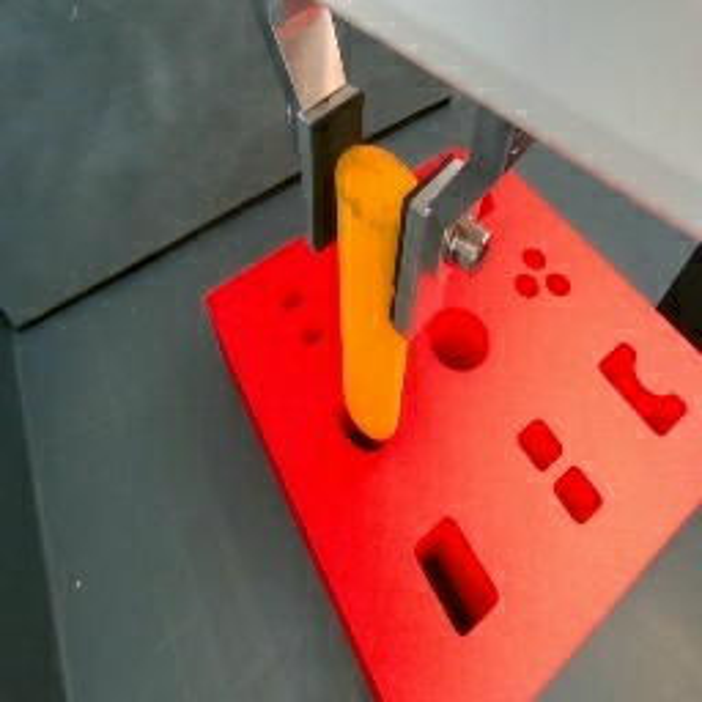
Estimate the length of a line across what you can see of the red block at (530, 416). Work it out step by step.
Actual span ~ 23.6 cm
Edge pixels: (300, 520), (690, 345)
Span in the image = sqrt((690 - 300)**2 + (520 - 345)**2) = 427 px
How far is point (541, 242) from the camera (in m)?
0.29
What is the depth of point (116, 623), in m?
0.24
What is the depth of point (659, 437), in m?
0.22
